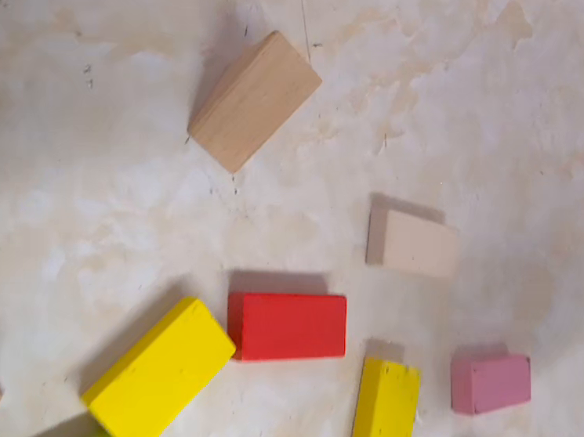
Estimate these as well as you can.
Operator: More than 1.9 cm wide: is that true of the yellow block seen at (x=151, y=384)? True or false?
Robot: True.
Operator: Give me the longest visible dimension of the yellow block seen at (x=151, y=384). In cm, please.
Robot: Approximately 6.0 cm.
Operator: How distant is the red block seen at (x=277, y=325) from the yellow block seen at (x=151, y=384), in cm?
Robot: Approximately 6.4 cm.
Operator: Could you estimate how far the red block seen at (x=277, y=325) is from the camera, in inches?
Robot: Approximately 9.6 in.
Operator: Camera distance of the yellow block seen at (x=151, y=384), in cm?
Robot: Approximately 21.3 cm.
